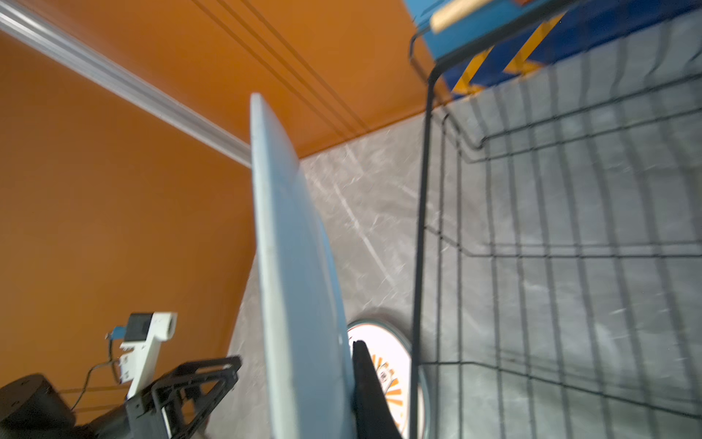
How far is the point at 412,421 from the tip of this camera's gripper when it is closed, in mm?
150

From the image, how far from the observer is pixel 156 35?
0.48 metres

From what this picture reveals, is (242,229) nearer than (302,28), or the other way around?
(302,28)

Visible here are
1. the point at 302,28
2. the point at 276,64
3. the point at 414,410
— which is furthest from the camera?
the point at 276,64

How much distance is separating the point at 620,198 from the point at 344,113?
1.551 feet

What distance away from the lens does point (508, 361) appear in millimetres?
281

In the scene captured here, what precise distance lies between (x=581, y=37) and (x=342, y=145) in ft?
1.47

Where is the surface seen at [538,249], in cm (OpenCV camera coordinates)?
(23.6, 4.2, 29.6)

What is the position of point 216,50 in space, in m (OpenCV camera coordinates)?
(-0.248, -0.300, 0.486)

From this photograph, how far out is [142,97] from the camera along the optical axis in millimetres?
619

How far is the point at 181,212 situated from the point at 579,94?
0.84 m

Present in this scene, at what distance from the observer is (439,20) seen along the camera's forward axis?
0.26 meters

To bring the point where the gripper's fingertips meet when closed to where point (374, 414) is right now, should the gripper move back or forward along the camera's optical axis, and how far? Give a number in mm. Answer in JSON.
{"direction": "back", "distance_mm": 33}

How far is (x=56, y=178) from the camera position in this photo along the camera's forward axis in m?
0.51

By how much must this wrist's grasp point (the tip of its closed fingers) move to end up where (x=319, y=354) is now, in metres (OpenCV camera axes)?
(-0.005, -0.015, -0.029)

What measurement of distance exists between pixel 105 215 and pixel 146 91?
0.986 feet

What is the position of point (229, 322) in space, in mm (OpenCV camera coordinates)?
(-331, 300, 720)

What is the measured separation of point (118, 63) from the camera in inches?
22.42

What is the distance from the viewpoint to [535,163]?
32.9cm

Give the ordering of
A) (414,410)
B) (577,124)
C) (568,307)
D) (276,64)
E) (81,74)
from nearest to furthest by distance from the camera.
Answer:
1. (414,410)
2. (568,307)
3. (577,124)
4. (276,64)
5. (81,74)

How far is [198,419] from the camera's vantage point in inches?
10.27

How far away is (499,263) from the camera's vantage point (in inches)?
12.55

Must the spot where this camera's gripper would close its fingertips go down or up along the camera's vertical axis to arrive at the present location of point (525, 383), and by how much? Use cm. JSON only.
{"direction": "down", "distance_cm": 12.2}

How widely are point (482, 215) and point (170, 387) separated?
426mm

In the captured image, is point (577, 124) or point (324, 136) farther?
point (324, 136)

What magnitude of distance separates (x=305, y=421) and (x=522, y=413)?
1.076 ft

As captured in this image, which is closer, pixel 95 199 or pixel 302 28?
pixel 302 28
